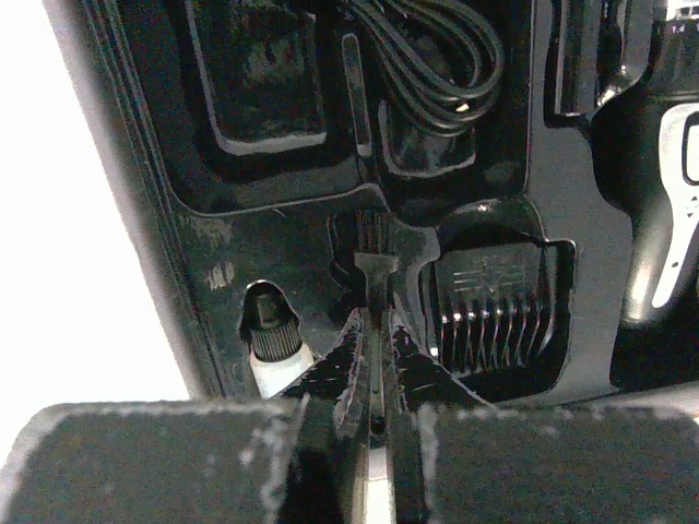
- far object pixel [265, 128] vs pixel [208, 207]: pixel [265, 128]
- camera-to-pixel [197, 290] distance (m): 0.14
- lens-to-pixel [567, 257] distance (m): 0.15
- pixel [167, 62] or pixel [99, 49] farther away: pixel [167, 62]
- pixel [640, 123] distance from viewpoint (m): 0.14
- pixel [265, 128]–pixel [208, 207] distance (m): 0.04
